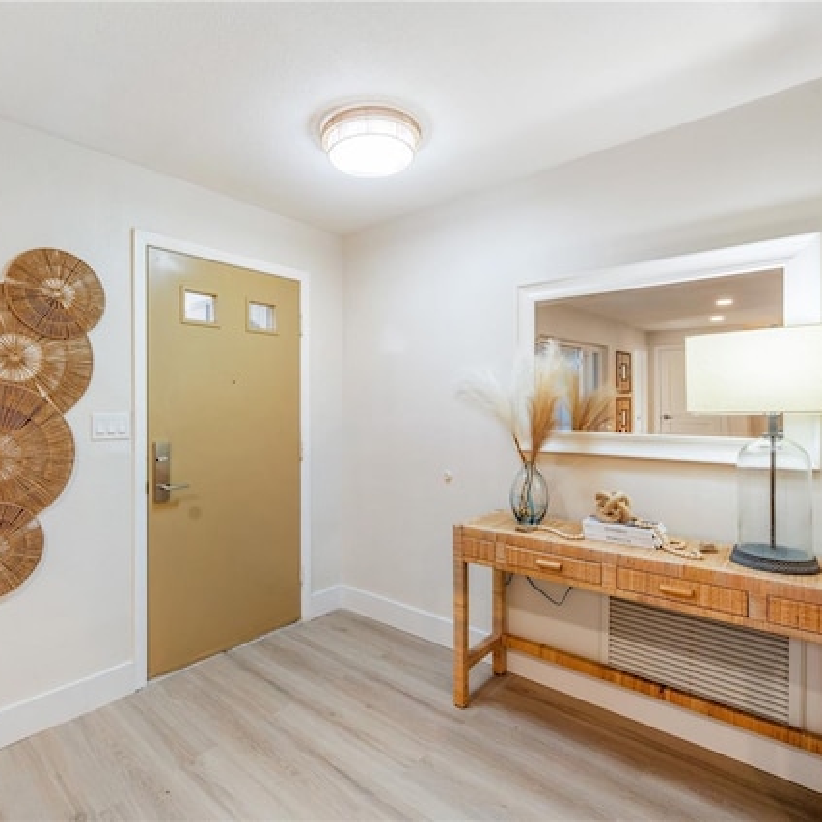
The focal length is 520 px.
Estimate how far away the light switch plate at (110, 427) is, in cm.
233.8
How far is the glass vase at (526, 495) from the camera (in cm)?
229.2
